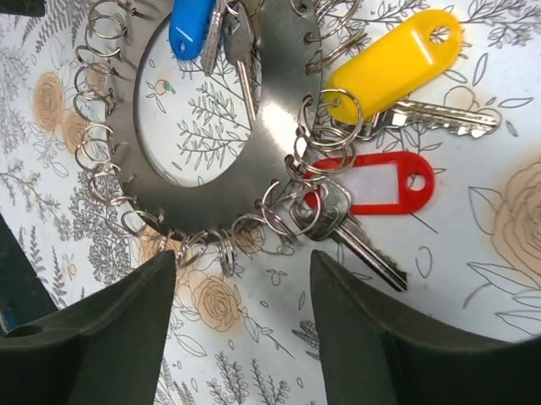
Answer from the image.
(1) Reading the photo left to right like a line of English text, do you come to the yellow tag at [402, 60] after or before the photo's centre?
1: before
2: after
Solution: 2
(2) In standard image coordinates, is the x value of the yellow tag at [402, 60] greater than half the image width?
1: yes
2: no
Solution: 1
